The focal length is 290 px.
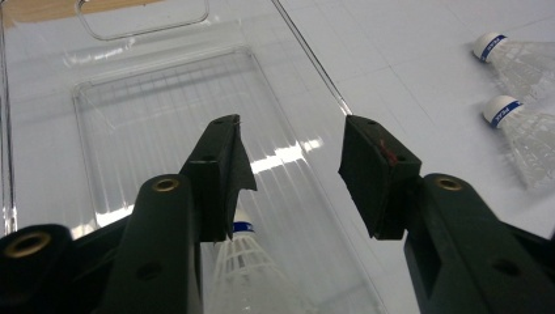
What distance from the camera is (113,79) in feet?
0.776

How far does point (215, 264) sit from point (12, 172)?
15.5 cm

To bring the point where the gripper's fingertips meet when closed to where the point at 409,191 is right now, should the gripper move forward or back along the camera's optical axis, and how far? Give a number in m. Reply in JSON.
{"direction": "back", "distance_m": 0.025}

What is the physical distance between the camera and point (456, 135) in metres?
0.249

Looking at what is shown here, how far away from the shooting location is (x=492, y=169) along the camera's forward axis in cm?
23.7

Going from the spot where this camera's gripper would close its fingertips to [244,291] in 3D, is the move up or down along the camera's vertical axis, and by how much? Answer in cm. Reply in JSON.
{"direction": "down", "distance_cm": 8.8}

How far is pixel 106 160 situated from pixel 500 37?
0.365 meters

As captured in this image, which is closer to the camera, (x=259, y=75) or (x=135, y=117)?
(x=135, y=117)

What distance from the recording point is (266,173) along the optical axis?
213 mm

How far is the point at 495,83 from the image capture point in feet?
0.926

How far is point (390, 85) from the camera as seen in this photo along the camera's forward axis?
26.7 centimetres

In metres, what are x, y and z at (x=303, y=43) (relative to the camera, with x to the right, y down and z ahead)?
(0.025, -0.112, 0.279)

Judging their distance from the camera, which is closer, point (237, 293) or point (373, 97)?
point (237, 293)

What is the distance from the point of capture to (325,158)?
0.225 m

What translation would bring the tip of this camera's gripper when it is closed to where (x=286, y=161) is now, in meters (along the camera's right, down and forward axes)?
(0.001, 0.008, 0.112)

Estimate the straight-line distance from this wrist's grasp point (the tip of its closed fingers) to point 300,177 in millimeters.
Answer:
110

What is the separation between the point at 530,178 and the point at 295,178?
18.6cm

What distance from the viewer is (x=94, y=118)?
0.219m

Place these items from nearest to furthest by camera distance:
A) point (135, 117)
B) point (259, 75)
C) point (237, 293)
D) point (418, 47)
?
point (237, 293), point (135, 117), point (259, 75), point (418, 47)

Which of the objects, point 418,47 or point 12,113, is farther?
point 418,47

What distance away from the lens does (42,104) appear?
219 mm

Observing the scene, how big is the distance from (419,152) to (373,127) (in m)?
0.160

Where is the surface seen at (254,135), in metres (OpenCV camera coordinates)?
(-0.019, -0.017, 0.226)

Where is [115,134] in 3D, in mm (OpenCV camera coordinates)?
(-123, -18, 215)

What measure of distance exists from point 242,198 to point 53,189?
0.422 ft

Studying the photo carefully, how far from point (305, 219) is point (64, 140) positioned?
0.186 metres

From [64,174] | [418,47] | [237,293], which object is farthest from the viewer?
[418,47]
